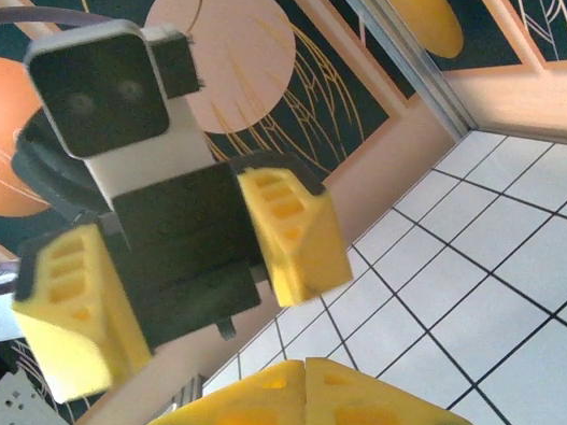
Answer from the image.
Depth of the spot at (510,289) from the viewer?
44.8 centimeters
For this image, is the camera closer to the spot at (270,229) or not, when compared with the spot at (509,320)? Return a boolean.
true
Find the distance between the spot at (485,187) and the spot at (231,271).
52.8 centimeters
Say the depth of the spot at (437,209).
66.0 centimeters
